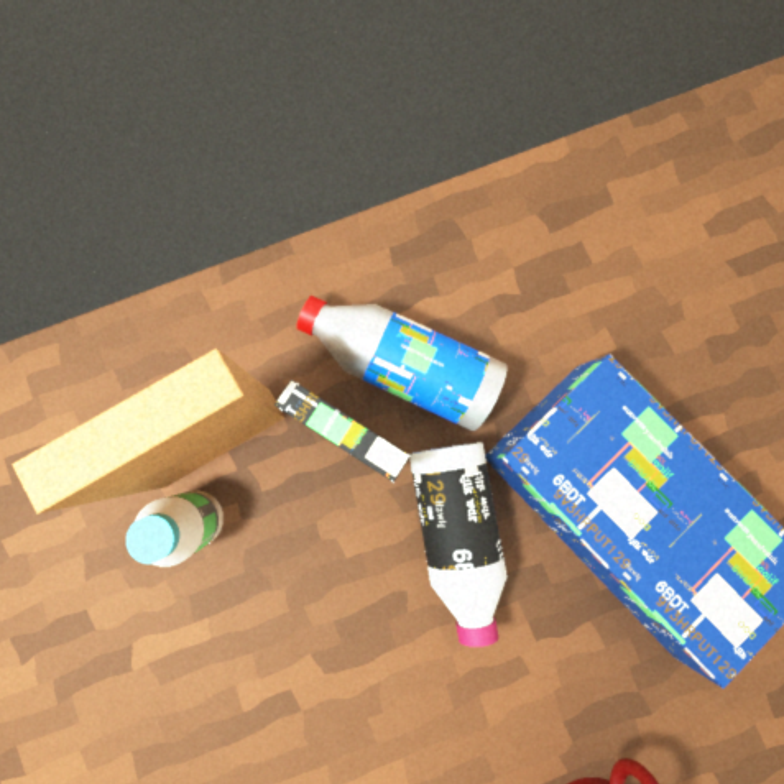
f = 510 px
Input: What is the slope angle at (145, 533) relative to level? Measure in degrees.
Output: 0 degrees
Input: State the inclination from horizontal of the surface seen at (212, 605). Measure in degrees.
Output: 0 degrees
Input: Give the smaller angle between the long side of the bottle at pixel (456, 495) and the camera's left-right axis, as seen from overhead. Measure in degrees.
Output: 81 degrees
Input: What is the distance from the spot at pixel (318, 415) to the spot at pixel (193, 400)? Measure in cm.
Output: 9 centimeters
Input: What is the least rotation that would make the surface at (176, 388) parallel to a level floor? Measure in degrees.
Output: 0 degrees
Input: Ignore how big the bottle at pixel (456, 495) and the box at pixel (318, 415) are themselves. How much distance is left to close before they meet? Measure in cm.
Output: 1 centimeter
